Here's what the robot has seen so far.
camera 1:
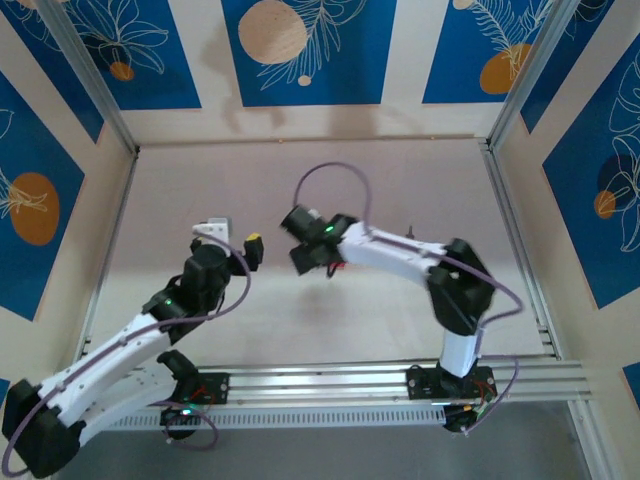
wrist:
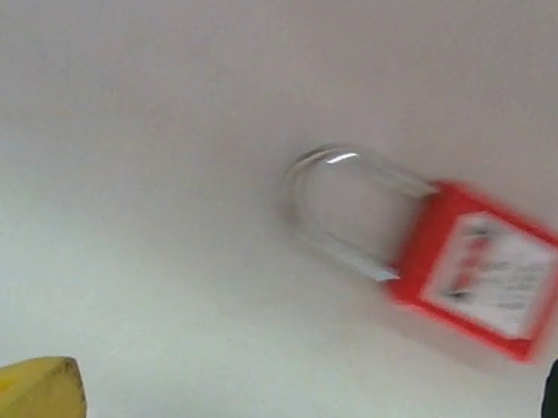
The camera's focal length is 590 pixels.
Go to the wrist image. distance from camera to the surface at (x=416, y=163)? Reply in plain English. It's 0.185 m away.
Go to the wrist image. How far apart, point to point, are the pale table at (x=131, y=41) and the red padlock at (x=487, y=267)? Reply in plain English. Just about 0.125 m.
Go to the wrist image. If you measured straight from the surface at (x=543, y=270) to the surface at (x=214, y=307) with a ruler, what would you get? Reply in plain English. It comes to 0.099 m.
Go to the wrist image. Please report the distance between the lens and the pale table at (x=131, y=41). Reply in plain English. I'd estimate 0.181 m.
